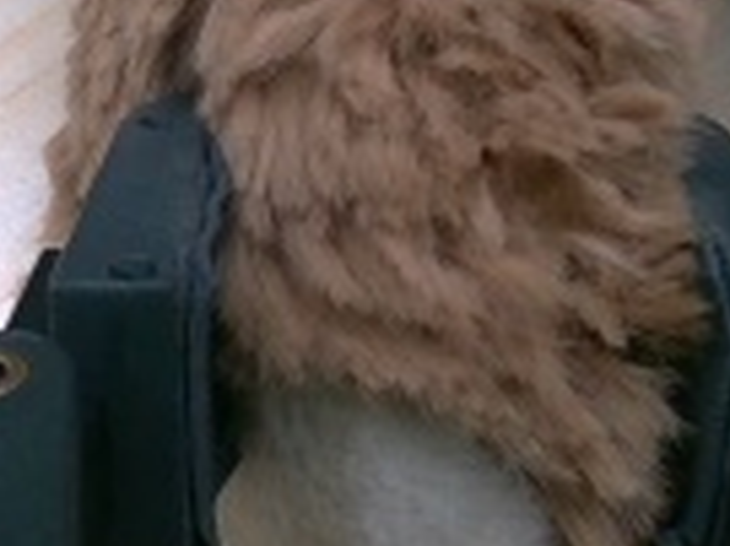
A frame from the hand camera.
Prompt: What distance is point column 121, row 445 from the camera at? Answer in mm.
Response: Approximately 76 millimeters.

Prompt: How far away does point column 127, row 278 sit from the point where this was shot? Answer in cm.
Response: I'd estimate 7.3 centimeters.

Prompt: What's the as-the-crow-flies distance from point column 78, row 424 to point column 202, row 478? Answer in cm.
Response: It comes to 1.3 centimeters.

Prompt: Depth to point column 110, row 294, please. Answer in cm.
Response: I'd estimate 7.2 centimeters.

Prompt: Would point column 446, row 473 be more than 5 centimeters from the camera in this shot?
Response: yes

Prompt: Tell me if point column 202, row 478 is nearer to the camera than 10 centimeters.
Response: yes

